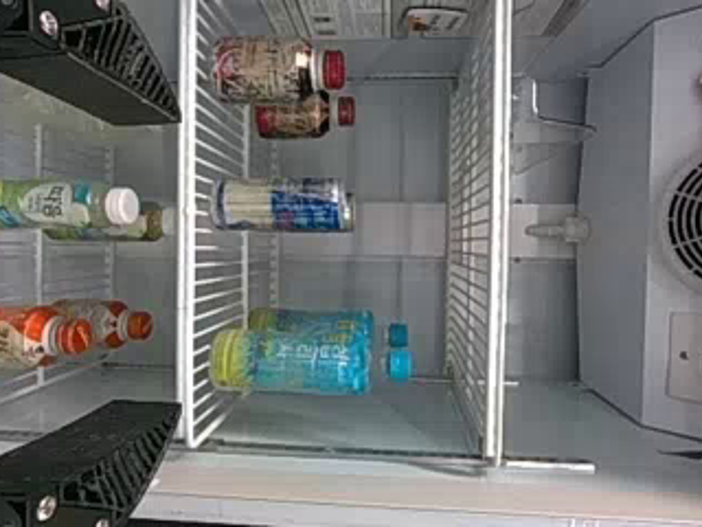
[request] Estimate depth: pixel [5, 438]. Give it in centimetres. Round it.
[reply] Maybe 50 centimetres.
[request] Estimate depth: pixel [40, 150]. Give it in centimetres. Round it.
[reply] Maybe 62 centimetres.
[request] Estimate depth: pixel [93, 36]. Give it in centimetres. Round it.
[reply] Maybe 12 centimetres.
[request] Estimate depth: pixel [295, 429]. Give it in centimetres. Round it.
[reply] Maybe 53 centimetres.
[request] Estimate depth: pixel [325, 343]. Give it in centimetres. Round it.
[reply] Maybe 49 centimetres.
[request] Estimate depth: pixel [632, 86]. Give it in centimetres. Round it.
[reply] Maybe 57 centimetres.
